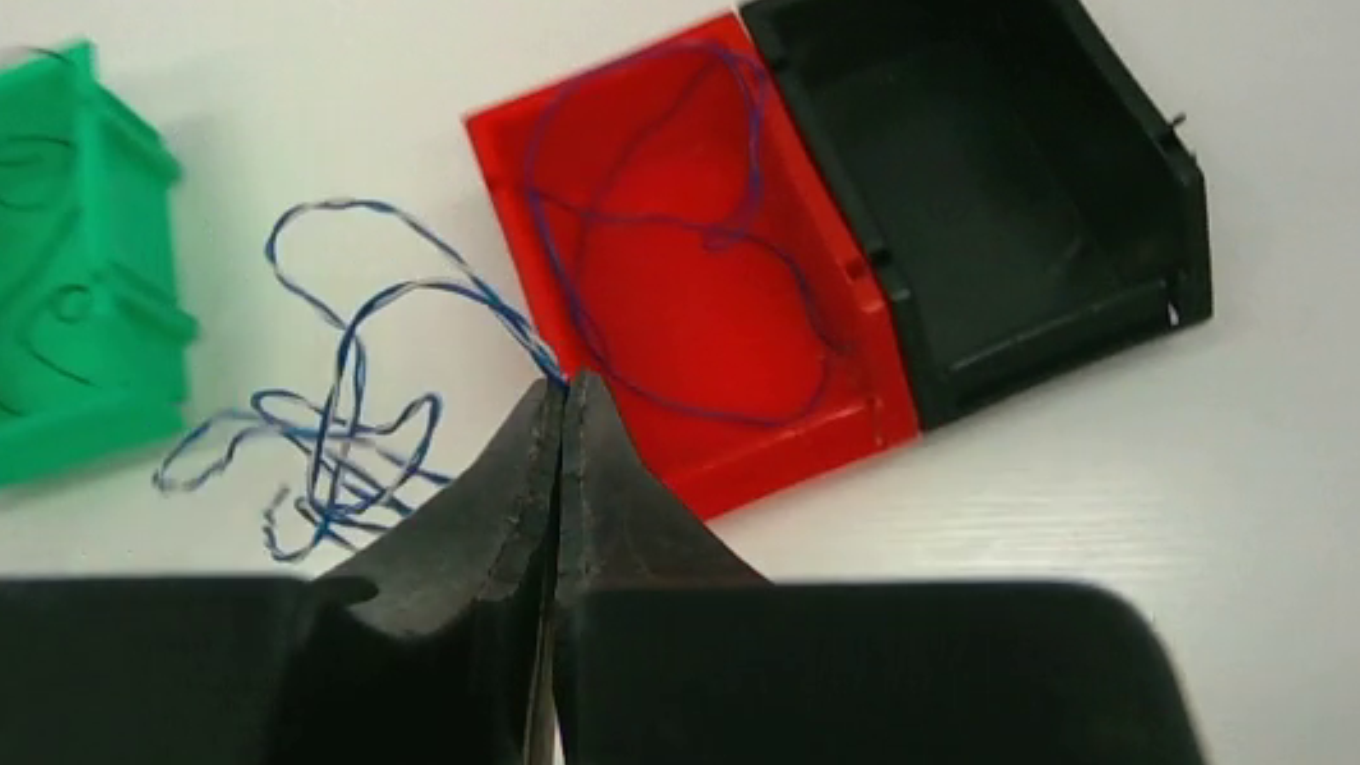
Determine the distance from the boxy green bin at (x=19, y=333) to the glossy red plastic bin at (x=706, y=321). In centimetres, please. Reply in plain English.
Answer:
About 33.4 centimetres.
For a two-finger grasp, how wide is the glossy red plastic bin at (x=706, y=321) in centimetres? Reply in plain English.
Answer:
Probably around 11.6 centimetres.
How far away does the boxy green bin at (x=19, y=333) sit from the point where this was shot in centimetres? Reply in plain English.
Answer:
Maybe 48.9 centimetres.
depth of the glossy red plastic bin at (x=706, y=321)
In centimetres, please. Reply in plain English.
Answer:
About 44.2 centimetres from the camera.
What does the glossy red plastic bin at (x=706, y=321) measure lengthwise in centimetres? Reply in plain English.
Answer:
Looks like 18.0 centimetres.
